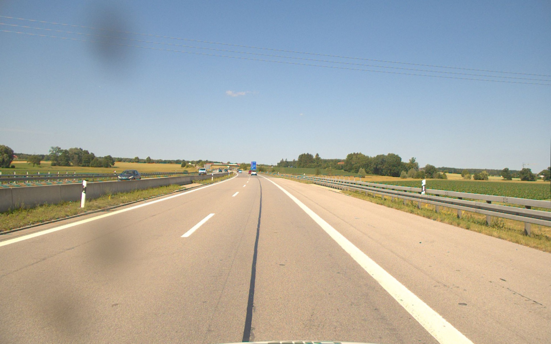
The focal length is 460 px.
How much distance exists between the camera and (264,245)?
9.66 meters

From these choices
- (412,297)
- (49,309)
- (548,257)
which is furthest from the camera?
(548,257)

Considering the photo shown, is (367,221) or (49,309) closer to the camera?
(49,309)

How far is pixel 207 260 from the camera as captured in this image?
7952 millimetres

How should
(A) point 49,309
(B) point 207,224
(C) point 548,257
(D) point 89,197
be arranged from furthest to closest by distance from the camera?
(D) point 89,197
(B) point 207,224
(C) point 548,257
(A) point 49,309

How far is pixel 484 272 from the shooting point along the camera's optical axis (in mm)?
7178

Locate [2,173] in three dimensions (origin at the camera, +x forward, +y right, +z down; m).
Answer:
(39.33, -23.58, 0.34)

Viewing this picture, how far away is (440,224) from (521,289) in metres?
7.58

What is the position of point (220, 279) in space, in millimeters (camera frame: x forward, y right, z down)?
(6628, -853, 1501)

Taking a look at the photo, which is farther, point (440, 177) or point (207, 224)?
point (440, 177)

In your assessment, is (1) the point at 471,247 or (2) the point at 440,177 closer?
(1) the point at 471,247

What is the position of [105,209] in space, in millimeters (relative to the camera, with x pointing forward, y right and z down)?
(18759, -7078, 1575)

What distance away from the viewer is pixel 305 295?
569 cm

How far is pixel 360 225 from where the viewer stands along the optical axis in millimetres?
13402

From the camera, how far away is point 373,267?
7722mm

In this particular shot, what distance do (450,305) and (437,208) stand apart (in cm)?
1264

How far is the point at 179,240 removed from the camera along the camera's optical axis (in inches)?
403

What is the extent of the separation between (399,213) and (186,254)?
35.5 feet

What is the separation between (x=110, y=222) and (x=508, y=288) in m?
11.3

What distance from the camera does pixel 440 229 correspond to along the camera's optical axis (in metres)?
12.5

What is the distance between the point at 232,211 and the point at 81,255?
963cm

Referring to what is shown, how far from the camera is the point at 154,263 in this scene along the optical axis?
306 inches

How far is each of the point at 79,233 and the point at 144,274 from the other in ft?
17.9
